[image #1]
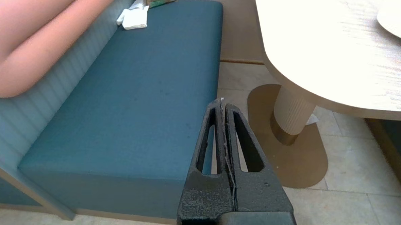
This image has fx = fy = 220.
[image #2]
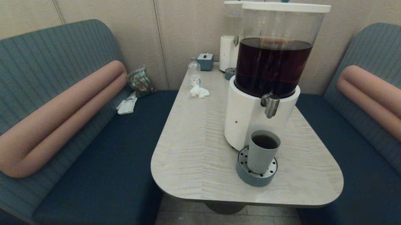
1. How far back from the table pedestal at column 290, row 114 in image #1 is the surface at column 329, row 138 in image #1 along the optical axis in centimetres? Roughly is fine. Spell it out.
Twenty-two centimetres.
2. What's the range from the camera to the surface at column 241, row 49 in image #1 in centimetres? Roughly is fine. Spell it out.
One hundred seventy-two centimetres.
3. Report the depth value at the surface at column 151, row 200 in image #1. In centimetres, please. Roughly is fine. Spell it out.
Seventy-one centimetres.
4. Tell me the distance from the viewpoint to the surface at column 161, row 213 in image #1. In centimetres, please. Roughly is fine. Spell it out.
Eighty centimetres.
